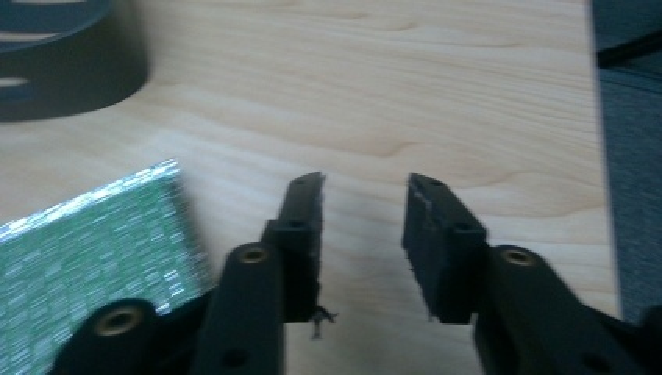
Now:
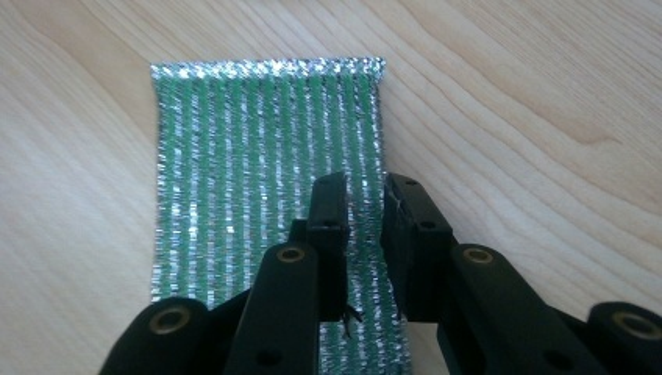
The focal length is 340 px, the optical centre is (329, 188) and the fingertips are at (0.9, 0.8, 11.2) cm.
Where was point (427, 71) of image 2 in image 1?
[230, 153]
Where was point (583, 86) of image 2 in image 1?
[368, 114]
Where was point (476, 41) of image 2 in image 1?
[267, 115]
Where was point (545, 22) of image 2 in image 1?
[319, 80]
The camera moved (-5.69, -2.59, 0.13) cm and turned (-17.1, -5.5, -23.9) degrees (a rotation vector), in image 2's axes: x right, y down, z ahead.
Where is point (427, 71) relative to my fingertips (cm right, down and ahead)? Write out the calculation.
In image 1: (230, 153)
Lens distortion: small
Corrected for the turn = (230, 153) rotated by (17.1, 5.5, 23.9) degrees = (302, 14)
Disparity in x = 302 - 427 = -125 px
Pixels from centre = 302 - 329 = -27 px
Depth = (focal length * move right - pixels from centre * move ahead) / disparity = (340 * (-5.69) - (-27) * 0.13) / (-125) = (-1934.6 - (-3.51)) / (-125) = -1931.09 / (-125) = 15.4 cm
Right of the camera = (x - centre x) * depth / focal length = (427 - 329) * 15.4 / 340 = 4.4 cm
Down from the camera = (y - centre y) * depth / focal length = (71 - 188) * 15.4 / 340 = -5.3 cm
From the fingertips = (right, down, depth) - fingertips = (4.4, -5.3, 15.4) - (0.9, 0.8, 11.2) = (3.5, -6.1, 4.2) cm
Between the fingers? no
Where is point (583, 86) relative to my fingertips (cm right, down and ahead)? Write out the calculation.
In image 1: (368, 114)
Lens distortion: small
Corrected for the turn = (368, 114) rotated by (17.1, 5.5, 23.9) degrees = (460, 31)
Disparity in x = 460 - 583 = -123 px
Pixels from centre = 460 - 329 = 131 px
Depth = (focal length * move right - pixels from centre * move ahead) / disparity = (340 * (-5.69) - 131 * 0.13) / (-123) = (-1934.6 - 17.03) / (-123) = -1951.63 / (-123) = 15.9 cm
Right of the camera = (x - centre x) * depth / focal length = (583 - 329) * 15.9 / 340 = 11.9 cm
Down from the camera = (y - centre y) * depth / focal length = (86 - 188) * 15.9 / 340 = -4.8 cm
From the fingertips = (right, down, depth) - fingertips = (11.9, -4.8, 15.9) - (0.9, 0.8, 11.2) = (11.0, -5.6, 4.7) cm
Between the fingers? no
